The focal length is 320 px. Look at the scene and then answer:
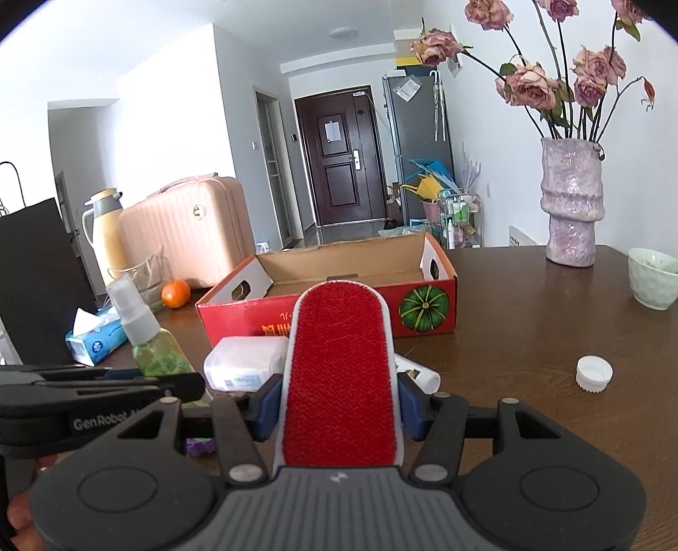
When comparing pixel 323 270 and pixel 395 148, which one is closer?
pixel 323 270

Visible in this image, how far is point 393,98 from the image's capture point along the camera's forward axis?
2.496 m

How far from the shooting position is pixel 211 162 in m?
2.568

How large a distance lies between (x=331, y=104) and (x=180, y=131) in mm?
2512

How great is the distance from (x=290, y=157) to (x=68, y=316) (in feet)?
13.151

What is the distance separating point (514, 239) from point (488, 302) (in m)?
1.149

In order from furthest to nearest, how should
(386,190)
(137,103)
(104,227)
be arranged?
(386,190) → (137,103) → (104,227)

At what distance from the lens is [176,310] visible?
585mm

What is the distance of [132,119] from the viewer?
7.961ft

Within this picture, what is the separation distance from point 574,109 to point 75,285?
1020 millimetres

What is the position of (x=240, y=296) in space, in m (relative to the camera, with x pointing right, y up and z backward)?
(-0.164, 0.016, -0.499)

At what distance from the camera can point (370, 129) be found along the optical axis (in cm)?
414.7

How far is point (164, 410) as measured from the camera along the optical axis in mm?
78

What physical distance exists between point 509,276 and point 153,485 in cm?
55.0

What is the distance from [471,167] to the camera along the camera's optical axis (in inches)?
77.98

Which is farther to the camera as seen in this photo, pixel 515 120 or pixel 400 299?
pixel 515 120

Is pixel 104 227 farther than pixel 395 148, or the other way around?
pixel 395 148

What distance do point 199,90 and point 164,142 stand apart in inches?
25.57

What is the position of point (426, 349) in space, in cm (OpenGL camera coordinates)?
(9.7, -4.8, -34.6)

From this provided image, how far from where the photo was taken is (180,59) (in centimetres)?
209.3

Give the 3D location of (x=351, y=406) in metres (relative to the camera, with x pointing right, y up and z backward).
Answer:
(0.004, -0.039, -0.120)

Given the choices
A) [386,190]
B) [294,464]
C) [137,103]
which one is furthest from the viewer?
[386,190]

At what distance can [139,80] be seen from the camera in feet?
7.246
